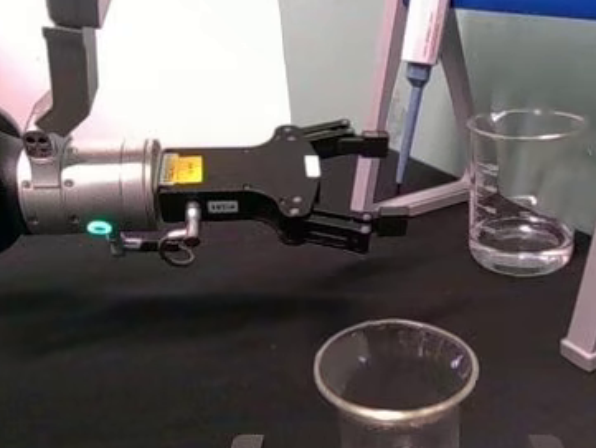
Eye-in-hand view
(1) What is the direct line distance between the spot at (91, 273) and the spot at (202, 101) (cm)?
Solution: 57.9 centimetres
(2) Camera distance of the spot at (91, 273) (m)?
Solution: 0.591 metres
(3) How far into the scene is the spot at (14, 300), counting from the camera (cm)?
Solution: 56.0 centimetres
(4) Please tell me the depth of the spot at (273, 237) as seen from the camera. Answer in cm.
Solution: 62.3 centimetres
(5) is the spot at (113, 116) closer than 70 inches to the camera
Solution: yes
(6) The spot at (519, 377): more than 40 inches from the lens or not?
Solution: no
